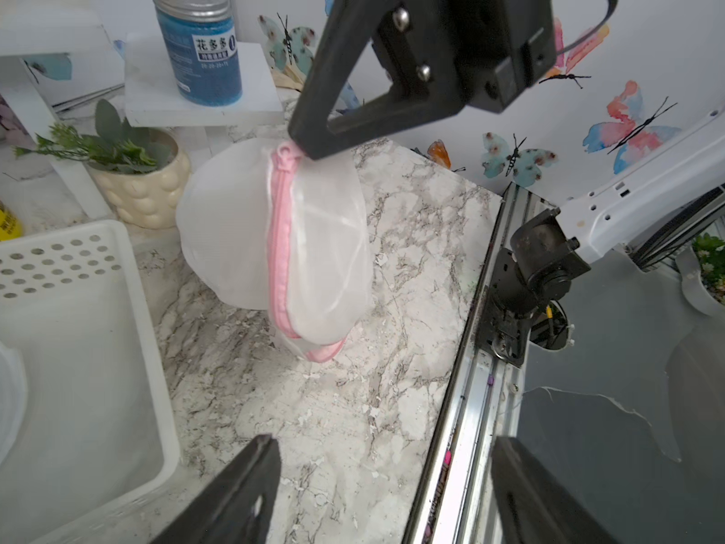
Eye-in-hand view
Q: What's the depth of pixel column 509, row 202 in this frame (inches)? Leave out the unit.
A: 24.1
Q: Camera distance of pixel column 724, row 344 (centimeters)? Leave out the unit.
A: 50.7
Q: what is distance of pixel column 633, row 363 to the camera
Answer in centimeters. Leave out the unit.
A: 45.0
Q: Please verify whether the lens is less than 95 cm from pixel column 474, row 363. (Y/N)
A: Y
